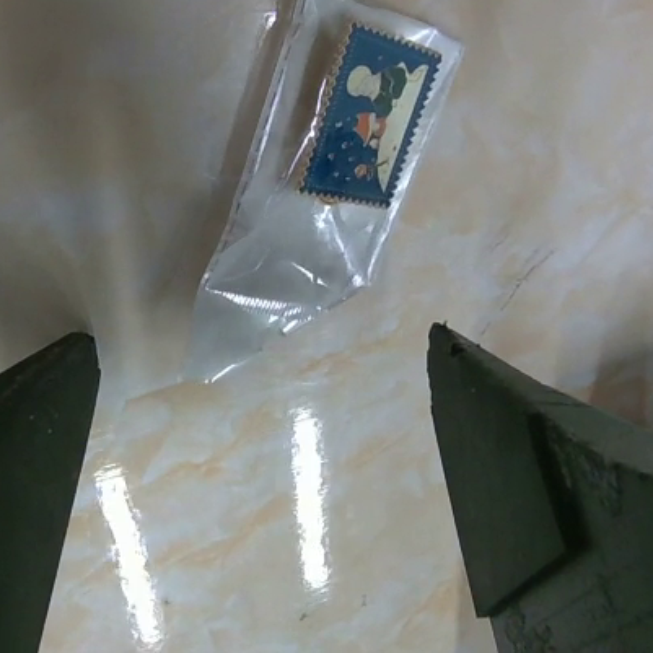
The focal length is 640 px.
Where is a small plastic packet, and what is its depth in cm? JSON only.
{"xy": [360, 74], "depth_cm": 14.2}
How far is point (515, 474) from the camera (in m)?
0.095
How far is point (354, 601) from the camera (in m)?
0.227
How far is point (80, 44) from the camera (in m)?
0.125
